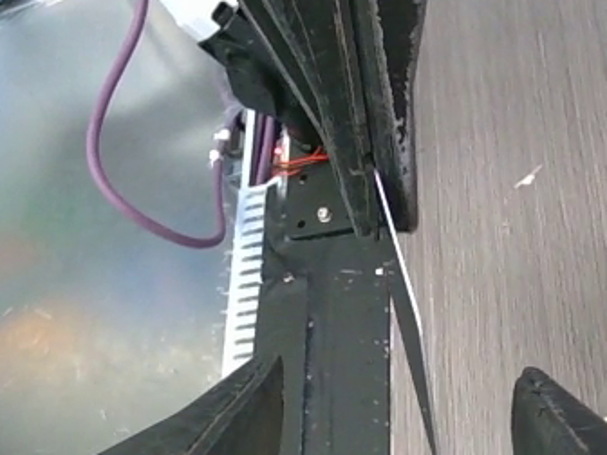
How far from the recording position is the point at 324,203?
1.724ft

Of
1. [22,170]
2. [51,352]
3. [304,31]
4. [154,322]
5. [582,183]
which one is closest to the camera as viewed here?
[304,31]

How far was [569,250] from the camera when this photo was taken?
1.404ft

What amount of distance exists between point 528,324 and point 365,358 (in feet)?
0.358

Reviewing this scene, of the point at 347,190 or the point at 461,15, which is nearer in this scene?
the point at 347,190

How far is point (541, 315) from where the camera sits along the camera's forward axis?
41.9 cm

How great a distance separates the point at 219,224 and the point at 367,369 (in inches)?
6.96

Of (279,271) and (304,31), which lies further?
(279,271)

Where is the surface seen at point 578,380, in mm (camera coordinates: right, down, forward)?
(161, 89, 391)

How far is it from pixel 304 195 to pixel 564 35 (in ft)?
0.728

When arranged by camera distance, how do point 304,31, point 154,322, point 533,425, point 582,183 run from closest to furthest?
1. point 533,425
2. point 304,31
3. point 582,183
4. point 154,322

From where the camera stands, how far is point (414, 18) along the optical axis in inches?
5.65

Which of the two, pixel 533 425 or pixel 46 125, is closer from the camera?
pixel 533 425

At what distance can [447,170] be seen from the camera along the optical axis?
0.497 m

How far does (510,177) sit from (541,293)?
8.8cm

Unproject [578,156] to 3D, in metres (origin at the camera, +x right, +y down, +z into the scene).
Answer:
(0.182, -0.048, 0.453)

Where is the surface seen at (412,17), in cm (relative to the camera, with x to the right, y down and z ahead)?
(2.2, -4.2, 14.3)

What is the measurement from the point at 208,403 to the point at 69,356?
509 millimetres

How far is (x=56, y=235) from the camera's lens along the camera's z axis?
66.0 cm

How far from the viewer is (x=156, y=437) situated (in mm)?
100

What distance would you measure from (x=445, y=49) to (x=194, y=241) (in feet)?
0.787

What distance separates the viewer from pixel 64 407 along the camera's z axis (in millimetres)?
568

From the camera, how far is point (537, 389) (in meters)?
0.118
